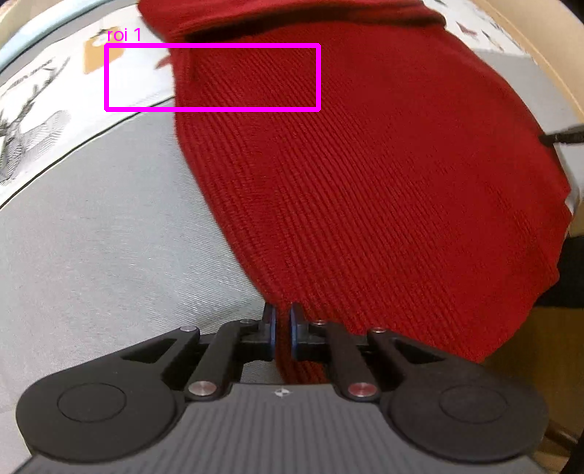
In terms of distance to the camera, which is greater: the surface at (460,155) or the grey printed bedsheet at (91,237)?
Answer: The surface at (460,155)
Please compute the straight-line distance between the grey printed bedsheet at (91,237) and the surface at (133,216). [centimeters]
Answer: 4.0 centimeters
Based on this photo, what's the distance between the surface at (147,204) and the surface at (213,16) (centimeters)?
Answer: 21.3 centimeters
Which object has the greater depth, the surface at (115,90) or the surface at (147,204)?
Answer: The surface at (115,90)
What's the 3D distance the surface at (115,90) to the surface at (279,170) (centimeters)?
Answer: 20.7 centimeters
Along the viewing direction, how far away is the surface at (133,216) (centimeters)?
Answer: 17.6 centimeters
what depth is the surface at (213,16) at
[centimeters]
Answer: 20.4 centimeters
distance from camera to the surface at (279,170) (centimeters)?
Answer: 18.1 centimeters
